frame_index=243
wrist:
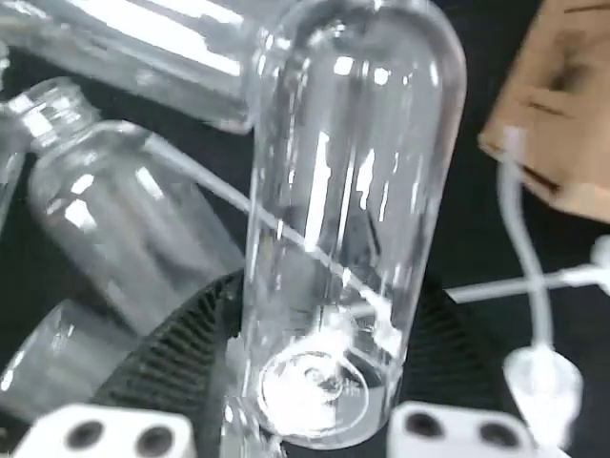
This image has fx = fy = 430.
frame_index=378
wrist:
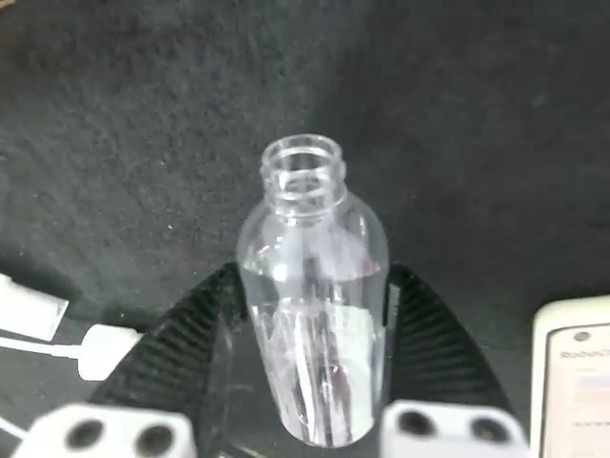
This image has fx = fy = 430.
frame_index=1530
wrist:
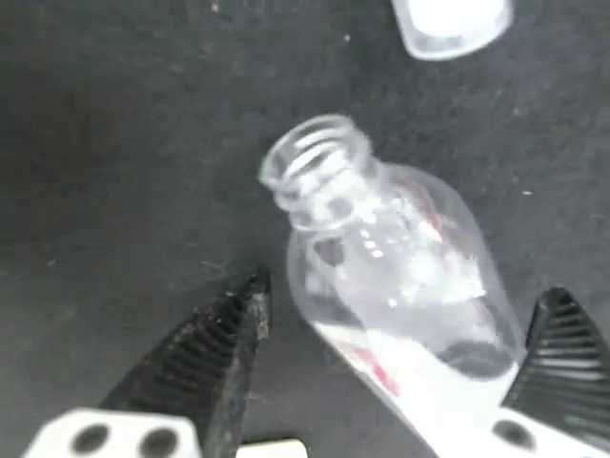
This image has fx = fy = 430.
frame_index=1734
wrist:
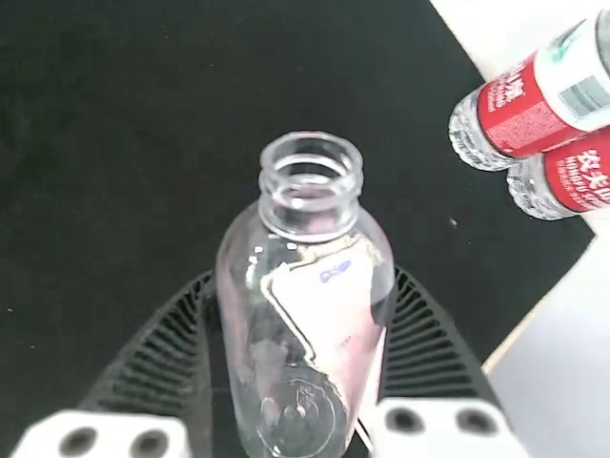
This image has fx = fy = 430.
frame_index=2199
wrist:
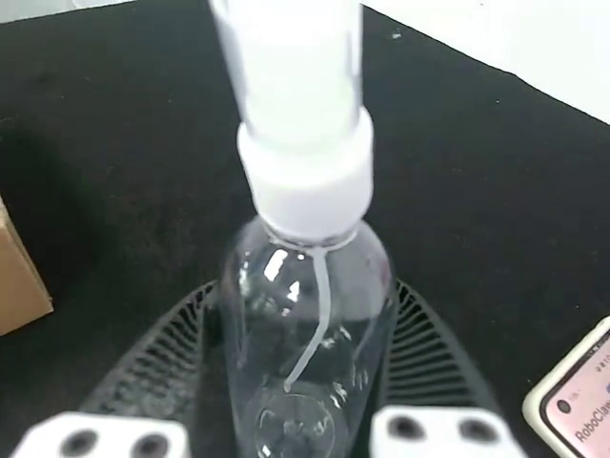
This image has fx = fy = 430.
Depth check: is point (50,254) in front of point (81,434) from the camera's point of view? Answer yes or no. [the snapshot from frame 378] no
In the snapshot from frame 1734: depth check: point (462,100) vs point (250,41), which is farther Point (462,100) is more distant.
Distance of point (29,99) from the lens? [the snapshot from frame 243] I'd say 140 mm.
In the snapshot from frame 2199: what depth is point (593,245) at Close to 223 mm.
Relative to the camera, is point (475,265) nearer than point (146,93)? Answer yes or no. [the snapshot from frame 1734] no
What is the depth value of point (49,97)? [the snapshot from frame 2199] It's roughly 283 mm from the lens.
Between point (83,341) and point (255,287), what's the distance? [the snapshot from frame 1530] approx 55 mm
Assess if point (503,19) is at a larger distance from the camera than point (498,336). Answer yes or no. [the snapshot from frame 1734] yes
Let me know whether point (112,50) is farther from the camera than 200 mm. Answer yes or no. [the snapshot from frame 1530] no
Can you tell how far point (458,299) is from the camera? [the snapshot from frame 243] 166 mm from the camera.
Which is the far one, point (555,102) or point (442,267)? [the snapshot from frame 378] Point (442,267), by depth.
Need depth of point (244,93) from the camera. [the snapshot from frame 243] Roughly 135 mm from the viewpoint.
